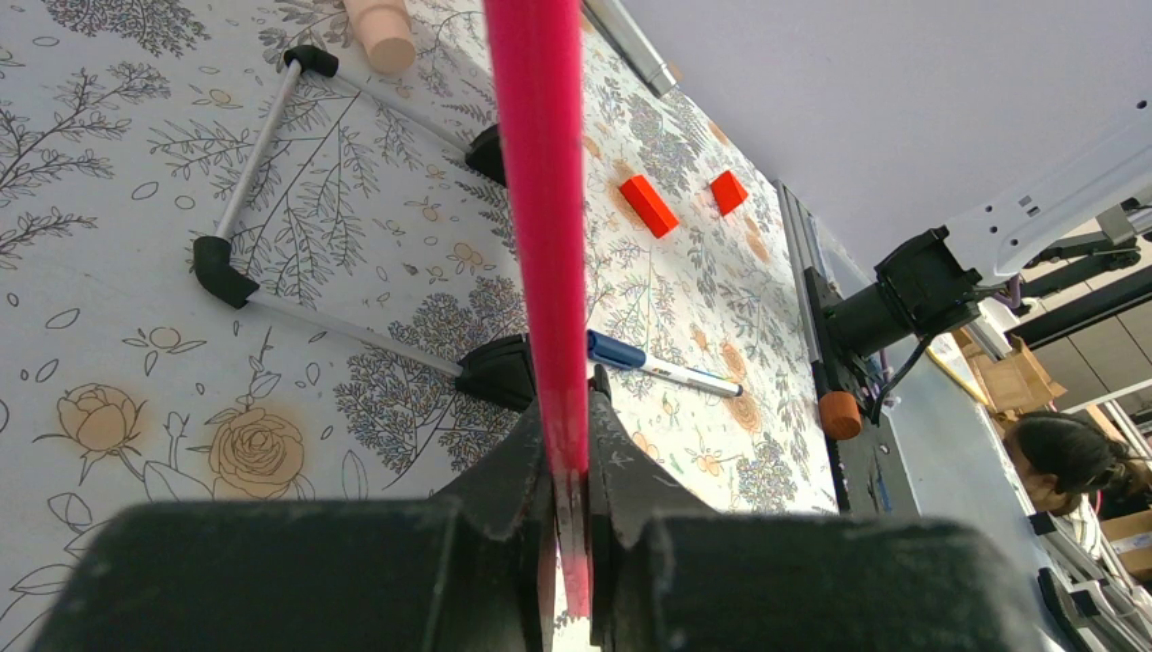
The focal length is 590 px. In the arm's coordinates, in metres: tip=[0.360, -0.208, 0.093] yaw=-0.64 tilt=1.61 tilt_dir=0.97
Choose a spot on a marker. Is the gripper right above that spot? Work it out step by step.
Marker: pixel (610, 352)
Where the gripper would land: (414, 519)
Gap right in the image ≈ 0.086 m
Gap up in the image ≈ 0.116 m
Image right, in the arm's axes = (cos(yaw), sin(yaw)) = (cos(-0.64), sin(-0.64)) = (0.802, -0.597)
Image up, in the arm's axes = (-sin(yaw), cos(yaw)) = (0.597, 0.802)
Move = gap right × image right + gap up × image up = 0.086 × (0.802, -0.597) + 0.116 × (0.597, 0.802) = (0.138, 0.042) m
Goal = tip + move = (0.360, -0.208) + (0.138, 0.042) = (0.498, -0.166) m
Length of the move = √(0.138² + 0.042²) = 0.144 m
Lined up (within 0.02 m)? 0.144 ≥ 0.02, so no
